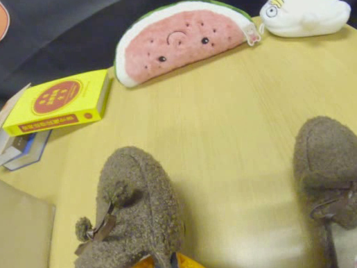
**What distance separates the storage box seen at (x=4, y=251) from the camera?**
20.0 centimeters

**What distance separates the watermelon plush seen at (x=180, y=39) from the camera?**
40.2 centimeters

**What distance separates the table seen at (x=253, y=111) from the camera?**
31.9 centimeters

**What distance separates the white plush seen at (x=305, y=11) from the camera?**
31.9 centimeters

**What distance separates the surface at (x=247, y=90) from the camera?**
35.5 centimeters

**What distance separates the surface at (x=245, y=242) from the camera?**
20.3 centimeters

